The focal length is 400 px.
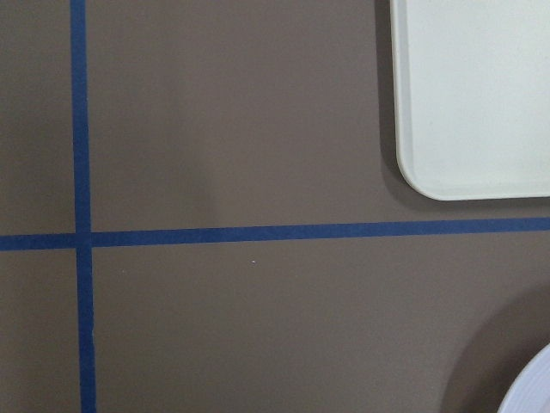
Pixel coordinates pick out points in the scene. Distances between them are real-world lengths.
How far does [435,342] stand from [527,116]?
17.9cm

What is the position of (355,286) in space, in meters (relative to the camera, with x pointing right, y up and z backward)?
(0.056, -0.055, -0.283)

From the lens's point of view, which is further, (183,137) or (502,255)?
(502,255)

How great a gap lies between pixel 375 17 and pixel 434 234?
161 millimetres

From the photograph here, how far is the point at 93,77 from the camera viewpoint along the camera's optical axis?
0.267 m

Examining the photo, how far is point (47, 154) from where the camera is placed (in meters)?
0.264

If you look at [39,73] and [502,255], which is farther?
[502,255]

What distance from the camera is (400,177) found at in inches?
11.28

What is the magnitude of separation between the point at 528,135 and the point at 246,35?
0.713 feet

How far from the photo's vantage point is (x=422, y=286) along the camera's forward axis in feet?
0.942

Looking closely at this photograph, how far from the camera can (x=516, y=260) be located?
0.294 m

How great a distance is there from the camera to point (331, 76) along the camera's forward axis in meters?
0.282

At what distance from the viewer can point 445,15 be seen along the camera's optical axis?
0.288 meters

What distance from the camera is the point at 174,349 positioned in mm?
270

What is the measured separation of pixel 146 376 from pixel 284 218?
0.463 ft

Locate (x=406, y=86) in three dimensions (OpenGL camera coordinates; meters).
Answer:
(0.093, 0.087, -0.283)

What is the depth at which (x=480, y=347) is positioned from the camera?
0.952ft

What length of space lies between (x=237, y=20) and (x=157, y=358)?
237 millimetres

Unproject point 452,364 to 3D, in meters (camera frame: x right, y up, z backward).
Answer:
(0.128, -0.112, -0.288)

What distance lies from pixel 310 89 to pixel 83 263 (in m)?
0.194
